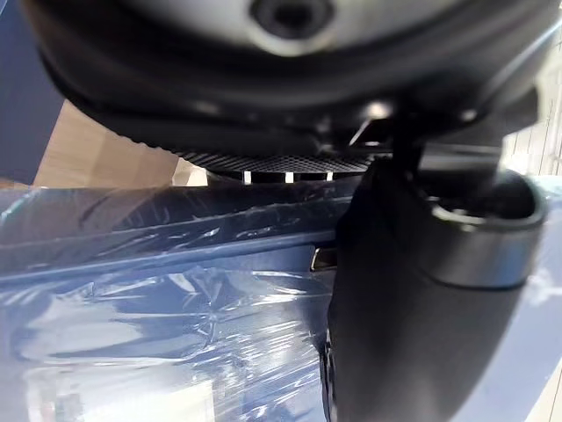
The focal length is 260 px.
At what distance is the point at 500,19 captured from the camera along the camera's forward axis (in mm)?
31

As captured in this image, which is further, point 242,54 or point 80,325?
point 80,325

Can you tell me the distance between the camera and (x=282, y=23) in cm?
4.2

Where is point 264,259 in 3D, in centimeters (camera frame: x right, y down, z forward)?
(-0.9, 1.1, 8.4)

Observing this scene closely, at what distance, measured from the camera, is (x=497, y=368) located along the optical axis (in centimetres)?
16.0

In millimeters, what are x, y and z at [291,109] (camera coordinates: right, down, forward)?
(0, -23, 53)

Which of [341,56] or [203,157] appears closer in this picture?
[341,56]

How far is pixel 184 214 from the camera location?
85 mm

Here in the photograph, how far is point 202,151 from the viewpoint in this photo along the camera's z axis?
66mm

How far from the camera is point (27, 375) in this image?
0.236 ft

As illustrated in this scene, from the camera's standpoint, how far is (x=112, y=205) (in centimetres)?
8.3

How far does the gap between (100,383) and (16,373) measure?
22mm

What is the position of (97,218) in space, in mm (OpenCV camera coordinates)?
(-58, -2, 79)

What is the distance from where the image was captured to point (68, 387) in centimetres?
7.9

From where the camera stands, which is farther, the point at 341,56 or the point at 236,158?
the point at 236,158

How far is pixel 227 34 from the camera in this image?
4.4 cm

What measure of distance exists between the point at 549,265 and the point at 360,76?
0.484ft

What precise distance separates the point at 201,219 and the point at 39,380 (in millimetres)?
66

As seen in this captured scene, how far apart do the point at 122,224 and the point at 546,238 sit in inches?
7.36

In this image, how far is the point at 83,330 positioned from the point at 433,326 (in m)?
0.09

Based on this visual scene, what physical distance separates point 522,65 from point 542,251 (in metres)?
0.14
